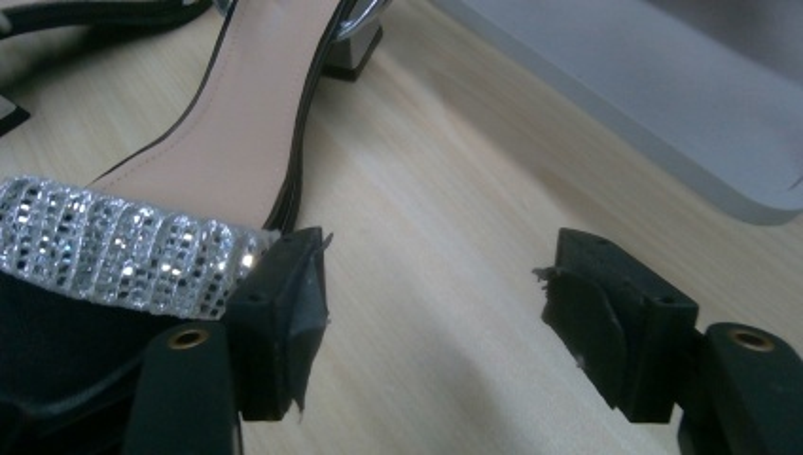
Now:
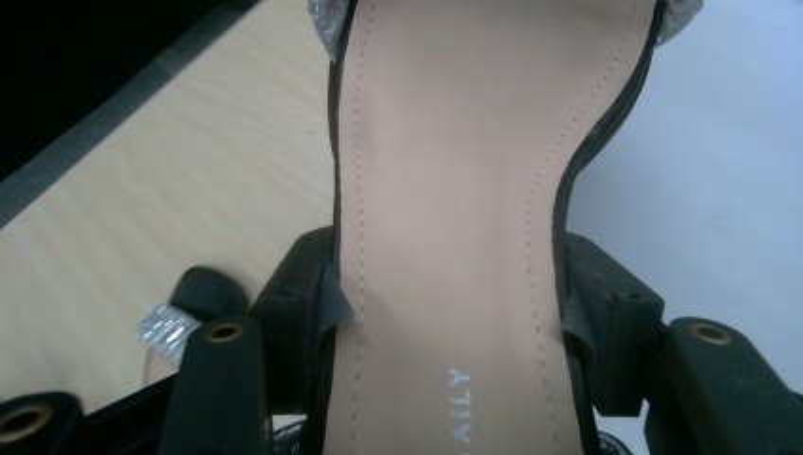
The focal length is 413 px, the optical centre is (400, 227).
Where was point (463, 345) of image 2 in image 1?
out of view
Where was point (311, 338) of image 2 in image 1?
on the gripper
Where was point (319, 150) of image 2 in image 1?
out of view
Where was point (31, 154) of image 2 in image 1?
out of view
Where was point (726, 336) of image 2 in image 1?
on the gripper
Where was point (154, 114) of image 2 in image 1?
out of view
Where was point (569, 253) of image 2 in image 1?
on the gripper
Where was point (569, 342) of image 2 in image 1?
moved
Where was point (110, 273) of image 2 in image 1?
out of view
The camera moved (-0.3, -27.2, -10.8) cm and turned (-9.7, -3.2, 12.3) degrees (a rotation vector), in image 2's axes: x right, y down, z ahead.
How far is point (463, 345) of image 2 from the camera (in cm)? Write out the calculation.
Same point in image 1: out of view, so can't triangulate
Estimated depth ≈ 8.0 cm
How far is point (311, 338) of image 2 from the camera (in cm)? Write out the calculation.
Same point in image 1: it moves with the camera, so can't triangulate
Estimated depth ≈ 7.3 cm
